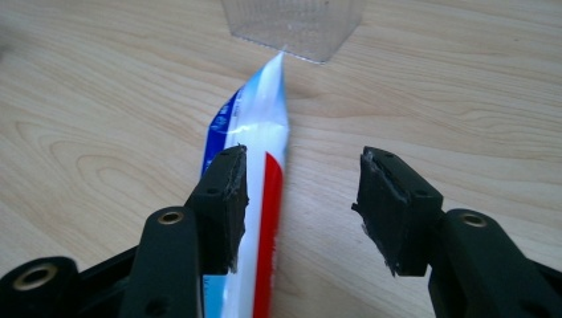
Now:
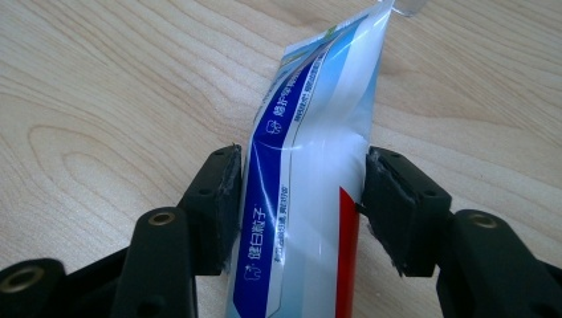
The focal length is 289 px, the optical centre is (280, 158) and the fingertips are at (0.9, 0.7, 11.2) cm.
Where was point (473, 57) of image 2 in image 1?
[368, 80]
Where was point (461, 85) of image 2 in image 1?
[361, 96]
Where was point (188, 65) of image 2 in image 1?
[178, 110]
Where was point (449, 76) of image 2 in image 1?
[352, 92]
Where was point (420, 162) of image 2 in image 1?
[334, 144]
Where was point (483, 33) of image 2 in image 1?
[373, 66]
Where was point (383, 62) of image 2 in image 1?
[305, 91]
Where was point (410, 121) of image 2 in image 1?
[326, 122]
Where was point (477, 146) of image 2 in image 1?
[375, 130]
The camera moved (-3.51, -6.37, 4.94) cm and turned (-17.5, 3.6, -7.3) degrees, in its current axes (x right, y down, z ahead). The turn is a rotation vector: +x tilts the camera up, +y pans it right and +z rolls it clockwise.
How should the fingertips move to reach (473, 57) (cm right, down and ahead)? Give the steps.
Match in image 1: (368, 80)
Lens distortion: small
Without the rotation = (368, 80) rotated by (17.5, -3.6, 7.3) degrees = (375, -11)
Disparity in x = 375 - 473 = -98 px
Pixels from centre = 375 - 280 = 95 px
Depth = (focal length * move right - pixels from centre * move ahead) / disparity = (289 * (-3.51) - 95 * 4.94) / (-98) = (-1014.39 - 469.3) / (-98) = -1483.69 / (-98) = 15.1 cm
Right of the camera ~ 10.2 cm
Down from the camera ~ -5.4 cm
From the fingertips = (right, down, depth) - fingertips = (10.2, -5.4, 15.1) - (0.9, 0.7, 11.2) = (9.3, -6.1, 3.9) cm
Is that point where the fingertips would close? no
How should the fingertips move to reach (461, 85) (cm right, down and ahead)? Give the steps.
Match in image 1: (361, 96)
Lens distortion: small
Without the rotation = (361, 96) rotated by (17.5, -3.6, 7.3) degrees = (364, 8)
Disparity in x = 364 - 461 = -97 px
Pixels from centre = 364 - 280 = 84 px
Depth = (focal length * move right - pixels from centre * move ahead) / disparity = (289 * (-3.51) - 84 * 4.94) / (-97) = (-1014.39 - 414.96) / (-97) = -1429.35 / (-97) = 14.7 cm
Right of the camera ~ 9.4 cm
Down from the camera ~ -3.7 cm
From the fingertips = (right, down, depth) - fingertips = (9.4, -3.7, 14.7) - (0.9, 0.7, 11.2) = (8.5, -4.4, 3.5) cm
Is that point where the fingertips would close? no
